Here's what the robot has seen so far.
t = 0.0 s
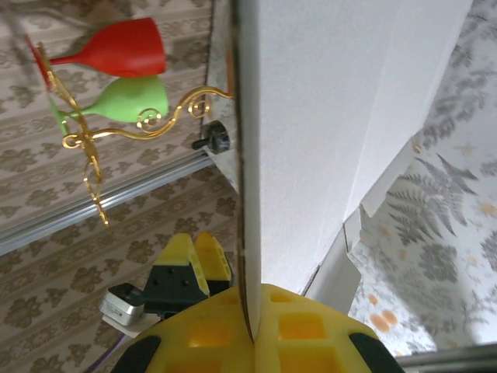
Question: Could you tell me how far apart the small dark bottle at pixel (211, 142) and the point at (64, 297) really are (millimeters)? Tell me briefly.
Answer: 507 millimetres

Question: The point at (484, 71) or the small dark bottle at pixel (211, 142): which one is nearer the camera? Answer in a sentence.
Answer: The point at (484, 71) is closest.

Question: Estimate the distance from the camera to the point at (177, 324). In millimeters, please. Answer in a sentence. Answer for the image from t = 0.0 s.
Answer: The camera is 68 millimetres from the point at (177, 324).

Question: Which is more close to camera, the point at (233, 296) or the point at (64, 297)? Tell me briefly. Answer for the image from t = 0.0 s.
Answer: The point at (233, 296), by the look of it.

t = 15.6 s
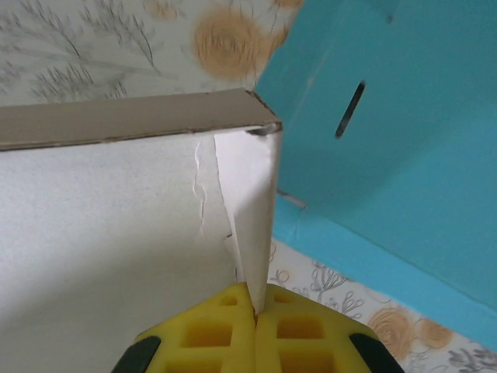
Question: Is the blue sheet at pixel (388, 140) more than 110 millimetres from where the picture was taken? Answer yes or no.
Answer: yes

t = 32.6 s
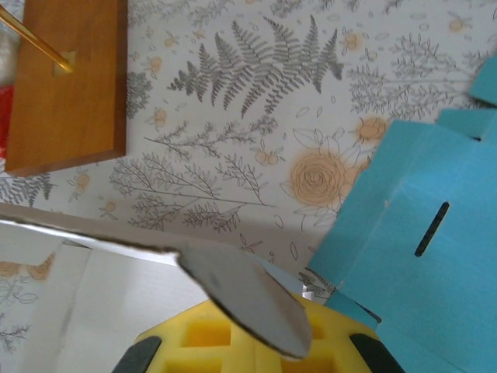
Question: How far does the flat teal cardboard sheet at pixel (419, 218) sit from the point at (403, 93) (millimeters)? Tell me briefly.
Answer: Close to 103 millimetres.

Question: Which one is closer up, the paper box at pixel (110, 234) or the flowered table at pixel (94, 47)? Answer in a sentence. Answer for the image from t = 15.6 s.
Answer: The nearer one is the paper box.

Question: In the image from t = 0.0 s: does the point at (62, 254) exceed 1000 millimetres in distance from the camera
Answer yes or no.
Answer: no

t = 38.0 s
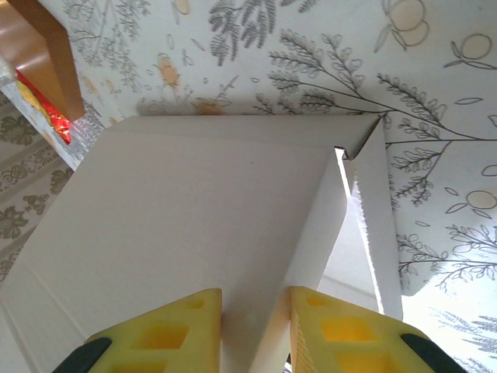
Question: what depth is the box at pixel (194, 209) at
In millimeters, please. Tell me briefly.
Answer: About 121 millimetres.

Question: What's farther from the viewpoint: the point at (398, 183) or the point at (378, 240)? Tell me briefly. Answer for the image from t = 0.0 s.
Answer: Farther: the point at (378, 240)

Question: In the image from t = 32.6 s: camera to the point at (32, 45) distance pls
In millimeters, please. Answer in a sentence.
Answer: It's about 319 millimetres away.

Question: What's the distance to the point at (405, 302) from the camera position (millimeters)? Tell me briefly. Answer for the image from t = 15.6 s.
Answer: Looks like 200 millimetres.

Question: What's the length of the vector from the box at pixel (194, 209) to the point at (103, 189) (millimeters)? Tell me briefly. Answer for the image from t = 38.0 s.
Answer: Looks like 79 millimetres.

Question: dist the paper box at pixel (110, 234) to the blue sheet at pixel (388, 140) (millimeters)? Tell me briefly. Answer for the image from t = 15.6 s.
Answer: Estimated: 166 millimetres.

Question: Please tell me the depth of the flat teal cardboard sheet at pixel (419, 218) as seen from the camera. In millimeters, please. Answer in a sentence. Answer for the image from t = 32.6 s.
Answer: It's roughly 191 millimetres from the lens.

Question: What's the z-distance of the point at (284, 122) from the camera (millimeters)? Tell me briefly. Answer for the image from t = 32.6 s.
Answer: 251 millimetres from the camera.

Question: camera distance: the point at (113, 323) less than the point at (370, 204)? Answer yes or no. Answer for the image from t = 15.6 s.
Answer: yes

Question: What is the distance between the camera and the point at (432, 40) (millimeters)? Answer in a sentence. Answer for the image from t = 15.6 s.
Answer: I'd estimate 200 millimetres.

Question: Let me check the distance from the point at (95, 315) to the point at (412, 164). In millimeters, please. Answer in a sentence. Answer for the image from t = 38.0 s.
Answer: The distance is about 146 millimetres.

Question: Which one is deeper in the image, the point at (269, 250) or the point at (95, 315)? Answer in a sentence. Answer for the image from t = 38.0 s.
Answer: The point at (95, 315) is the more distant one.

